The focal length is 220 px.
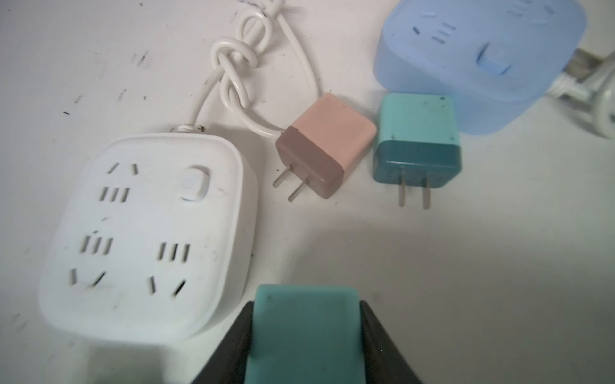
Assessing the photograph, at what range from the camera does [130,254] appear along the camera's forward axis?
0.104 m

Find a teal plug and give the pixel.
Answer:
(305,335)

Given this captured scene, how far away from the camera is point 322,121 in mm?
122

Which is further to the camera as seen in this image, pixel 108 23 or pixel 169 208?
pixel 108 23

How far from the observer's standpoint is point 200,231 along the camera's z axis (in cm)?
10.4

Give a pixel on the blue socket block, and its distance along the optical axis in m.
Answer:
[479,66], 0.120 m

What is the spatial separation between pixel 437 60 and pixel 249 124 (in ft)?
0.392

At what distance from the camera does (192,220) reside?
0.107 meters

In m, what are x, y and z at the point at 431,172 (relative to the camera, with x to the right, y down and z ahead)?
(0.065, -0.008, 0.113)

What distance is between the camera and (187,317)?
0.093m

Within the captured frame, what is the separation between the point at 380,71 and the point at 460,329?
15.1cm

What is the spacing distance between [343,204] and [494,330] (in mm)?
94

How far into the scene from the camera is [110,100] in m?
0.179

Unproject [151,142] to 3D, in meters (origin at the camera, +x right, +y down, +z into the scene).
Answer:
(-0.089, -0.025, 0.124)

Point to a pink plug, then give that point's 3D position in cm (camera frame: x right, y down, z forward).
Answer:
(324, 146), at (1.0, -2.1, 11.7)

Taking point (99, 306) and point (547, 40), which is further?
point (547, 40)

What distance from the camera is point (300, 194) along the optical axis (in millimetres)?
138

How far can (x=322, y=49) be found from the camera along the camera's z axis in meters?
0.174

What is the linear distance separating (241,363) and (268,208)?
7.9 cm

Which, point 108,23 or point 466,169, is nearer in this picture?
point 466,169
